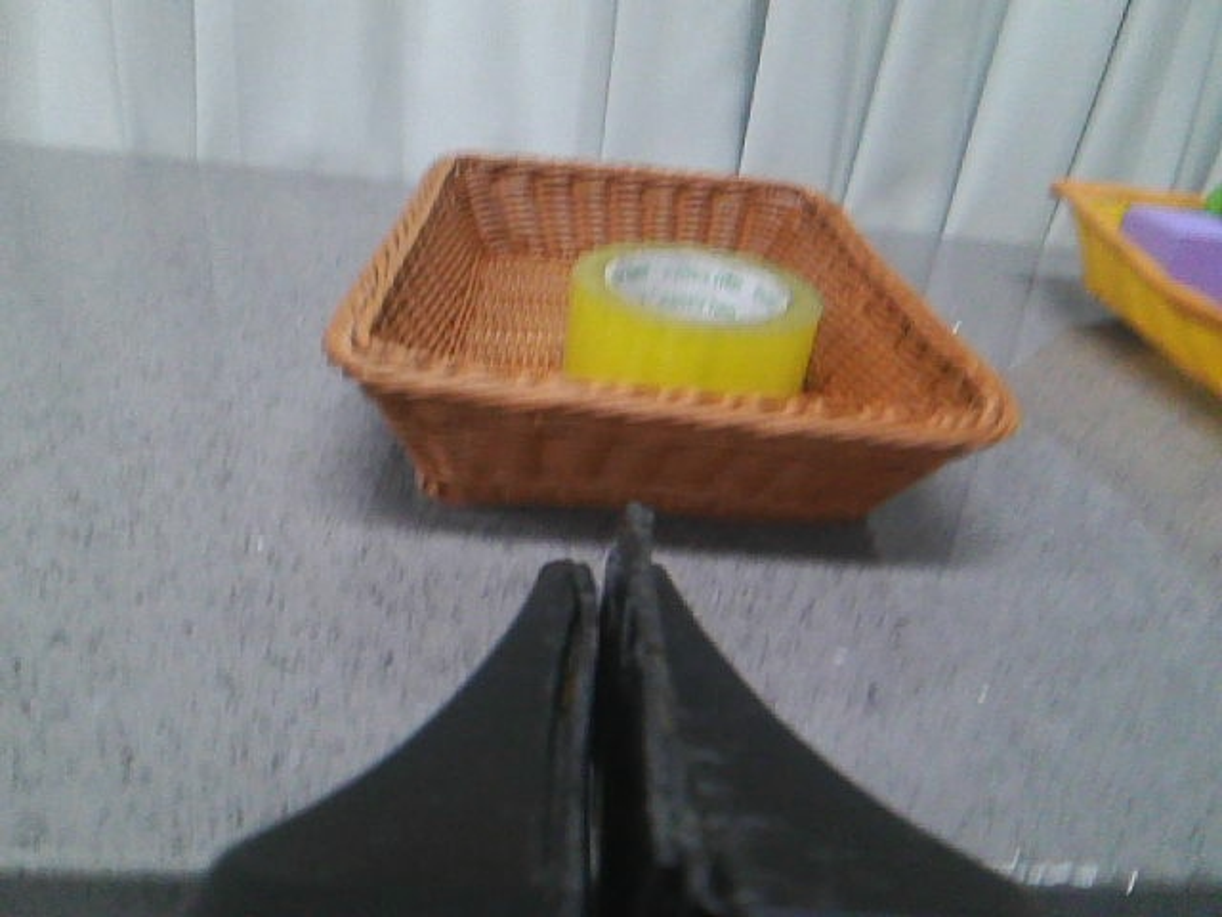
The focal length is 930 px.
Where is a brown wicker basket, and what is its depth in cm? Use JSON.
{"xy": [447, 329], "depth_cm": 43.8}
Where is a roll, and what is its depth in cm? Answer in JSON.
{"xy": [728, 300], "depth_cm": 44.1}
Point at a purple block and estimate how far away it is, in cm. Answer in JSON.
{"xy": [1180, 239], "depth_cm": 57.7}
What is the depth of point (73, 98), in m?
0.717
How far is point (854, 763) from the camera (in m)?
0.258
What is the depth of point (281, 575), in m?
0.301
